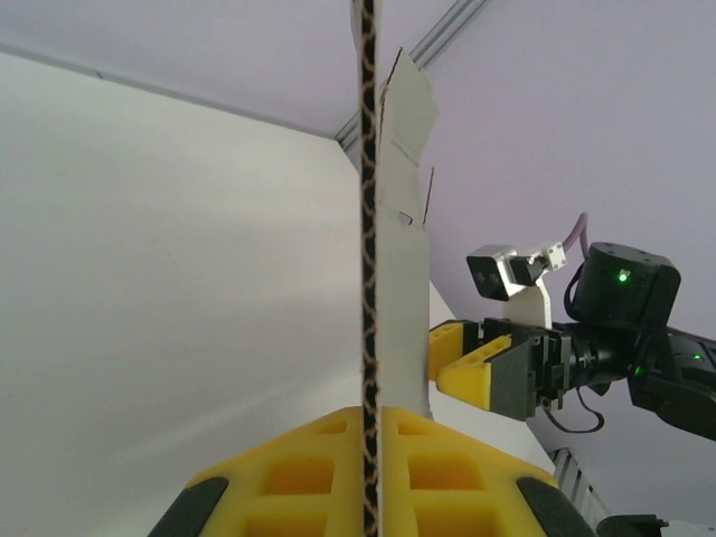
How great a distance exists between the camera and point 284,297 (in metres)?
0.509

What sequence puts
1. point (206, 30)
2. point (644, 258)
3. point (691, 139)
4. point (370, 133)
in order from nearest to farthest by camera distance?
point (370, 133)
point (644, 258)
point (206, 30)
point (691, 139)

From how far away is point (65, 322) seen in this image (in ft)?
1.039

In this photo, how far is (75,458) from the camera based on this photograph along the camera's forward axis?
27.2cm

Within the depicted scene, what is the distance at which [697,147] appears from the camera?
608mm

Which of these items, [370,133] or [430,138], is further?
[430,138]

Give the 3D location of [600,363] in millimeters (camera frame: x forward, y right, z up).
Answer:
(333, 188, -72)

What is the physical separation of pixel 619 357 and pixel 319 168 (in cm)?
57.9

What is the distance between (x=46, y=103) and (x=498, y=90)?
650 millimetres

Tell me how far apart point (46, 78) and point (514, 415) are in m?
0.535

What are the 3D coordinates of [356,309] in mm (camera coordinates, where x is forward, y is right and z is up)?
(599, 3, -55)

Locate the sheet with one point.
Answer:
[402,225]

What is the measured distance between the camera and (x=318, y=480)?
2.84 inches

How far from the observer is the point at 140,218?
0.426 metres

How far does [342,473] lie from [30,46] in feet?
1.862

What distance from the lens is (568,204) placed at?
2.307 feet

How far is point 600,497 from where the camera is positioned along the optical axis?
72.4 cm

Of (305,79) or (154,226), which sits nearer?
(154,226)
